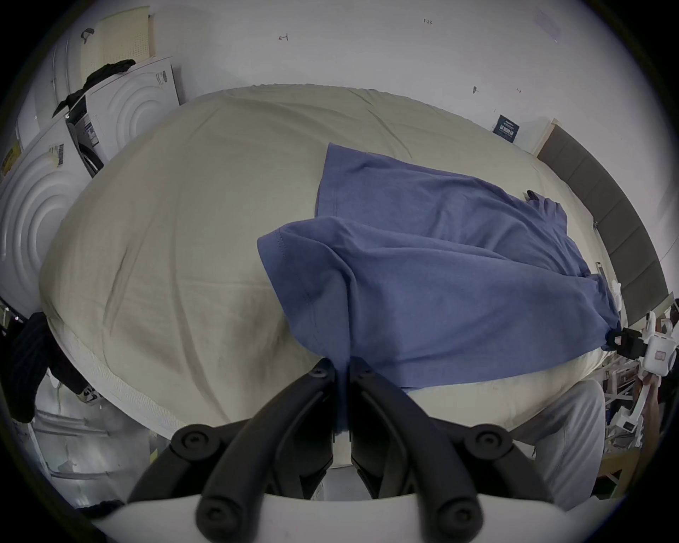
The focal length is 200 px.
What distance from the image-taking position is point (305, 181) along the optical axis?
8.93 inches

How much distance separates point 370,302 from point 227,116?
1.800 ft

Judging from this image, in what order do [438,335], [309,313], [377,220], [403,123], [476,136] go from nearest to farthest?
1. [309,313]
2. [438,335]
3. [377,220]
4. [403,123]
5. [476,136]

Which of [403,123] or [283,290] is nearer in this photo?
[283,290]

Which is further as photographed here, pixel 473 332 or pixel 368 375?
pixel 473 332

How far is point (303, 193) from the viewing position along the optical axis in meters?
0.216

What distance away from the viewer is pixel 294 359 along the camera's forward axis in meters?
0.139

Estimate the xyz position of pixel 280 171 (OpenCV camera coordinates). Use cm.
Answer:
(-7.7, -13.2, 23.3)

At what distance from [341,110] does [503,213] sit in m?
0.418

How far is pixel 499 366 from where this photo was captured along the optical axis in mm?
153

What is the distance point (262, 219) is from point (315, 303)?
11.7 centimetres

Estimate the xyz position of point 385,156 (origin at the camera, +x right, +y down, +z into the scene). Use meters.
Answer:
(0.066, -0.168, 0.256)

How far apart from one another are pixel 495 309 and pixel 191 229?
1.107 feet

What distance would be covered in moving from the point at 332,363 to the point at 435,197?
0.235 meters

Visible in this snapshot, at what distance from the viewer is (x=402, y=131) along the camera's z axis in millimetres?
351

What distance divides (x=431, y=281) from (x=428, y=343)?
54 mm

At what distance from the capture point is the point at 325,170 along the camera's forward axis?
0.235 metres

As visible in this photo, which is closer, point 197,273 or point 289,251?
point 289,251

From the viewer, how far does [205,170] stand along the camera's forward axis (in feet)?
0.757

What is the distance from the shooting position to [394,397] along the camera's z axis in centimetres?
6.7

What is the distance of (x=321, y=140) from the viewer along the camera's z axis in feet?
0.926

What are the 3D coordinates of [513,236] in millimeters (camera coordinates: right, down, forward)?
(254, -53, 219)

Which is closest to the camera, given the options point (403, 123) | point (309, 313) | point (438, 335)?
point (309, 313)
